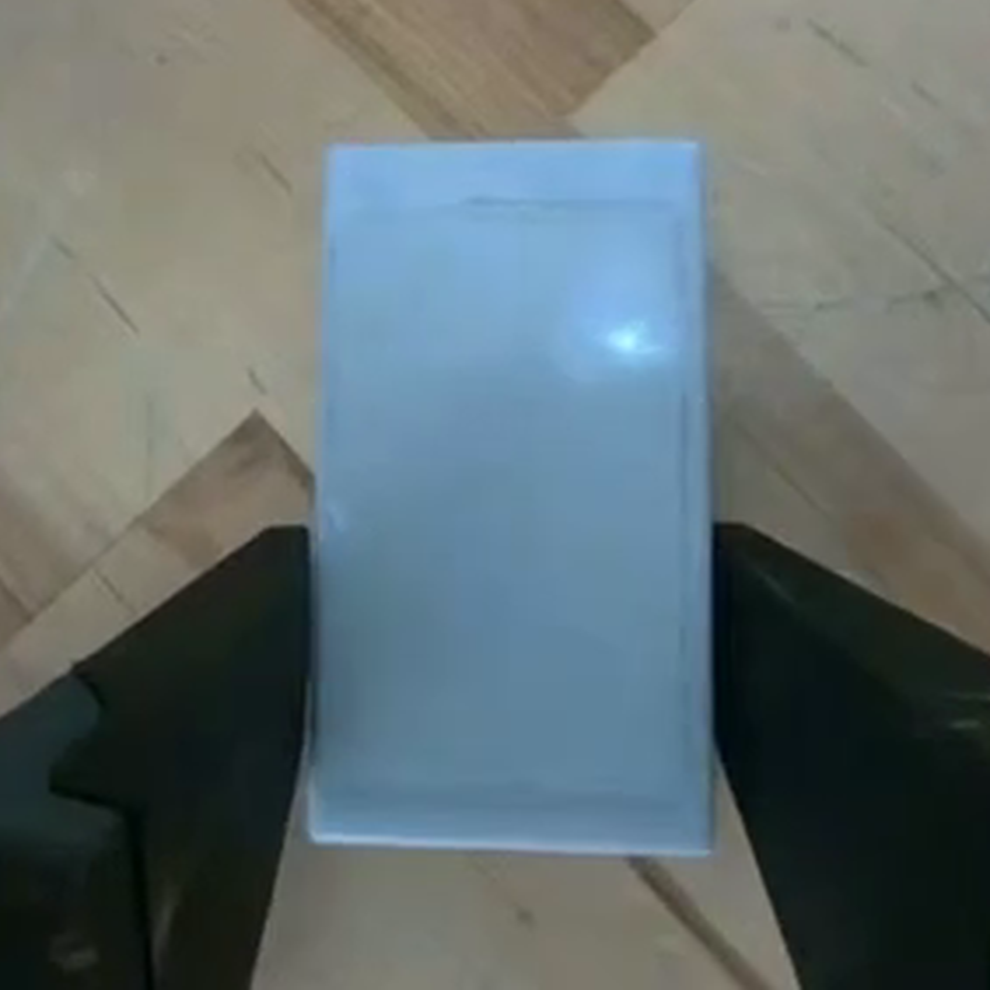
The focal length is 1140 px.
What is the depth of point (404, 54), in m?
0.112
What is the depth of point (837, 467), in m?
0.102
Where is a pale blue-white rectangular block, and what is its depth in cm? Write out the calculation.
Position in the image: (512, 432)
Endpoints: (510, 145), (510, 848)
Size in pixels = 848 − 145 = 703 px
True size ≈ 5.8 cm
Distance = focal length × true size / size in pixels = 1140 × 5.8 / 703 = 9.4 cm
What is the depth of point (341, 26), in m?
0.113
